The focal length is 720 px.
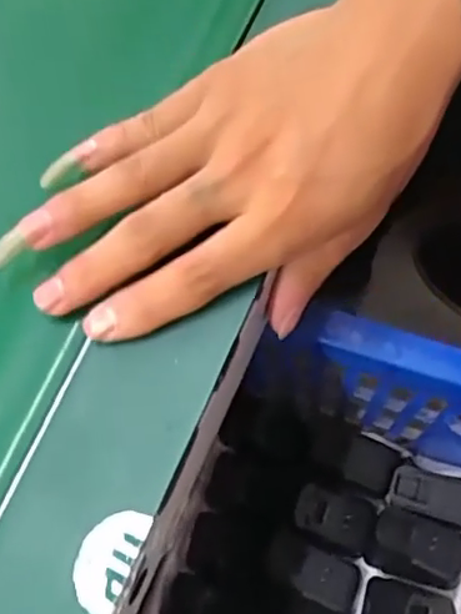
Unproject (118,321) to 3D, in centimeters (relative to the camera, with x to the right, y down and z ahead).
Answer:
(-4.2, 0.6, 27.1)

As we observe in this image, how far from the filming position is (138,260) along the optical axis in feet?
0.902

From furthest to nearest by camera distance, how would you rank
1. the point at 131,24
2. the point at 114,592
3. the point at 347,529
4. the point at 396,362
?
the point at 131,24 > the point at 347,529 > the point at 396,362 > the point at 114,592

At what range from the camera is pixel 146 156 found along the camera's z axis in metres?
0.278

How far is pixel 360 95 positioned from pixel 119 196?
3.84 inches

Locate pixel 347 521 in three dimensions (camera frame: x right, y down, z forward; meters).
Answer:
(0.083, 0.152, 0.496)

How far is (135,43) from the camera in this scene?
1.255m

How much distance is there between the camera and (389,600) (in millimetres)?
482

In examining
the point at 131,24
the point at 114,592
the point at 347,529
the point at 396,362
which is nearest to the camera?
the point at 114,592

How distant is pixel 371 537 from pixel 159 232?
323mm

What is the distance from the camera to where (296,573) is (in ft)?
1.538

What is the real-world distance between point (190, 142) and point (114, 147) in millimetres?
35

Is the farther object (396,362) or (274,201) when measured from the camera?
(396,362)

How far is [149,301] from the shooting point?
270 mm

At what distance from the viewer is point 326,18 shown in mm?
285

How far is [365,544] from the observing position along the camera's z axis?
1.655 feet

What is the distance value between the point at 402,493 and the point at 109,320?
0.313m

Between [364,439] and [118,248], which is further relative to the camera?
[364,439]

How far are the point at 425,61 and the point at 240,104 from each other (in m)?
0.070

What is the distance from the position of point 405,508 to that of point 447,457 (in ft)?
0.165

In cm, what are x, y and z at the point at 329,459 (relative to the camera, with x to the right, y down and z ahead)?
(7.2, 11.2, 51.5)

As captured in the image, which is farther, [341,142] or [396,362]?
[396,362]

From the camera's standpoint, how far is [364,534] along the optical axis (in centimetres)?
49.7
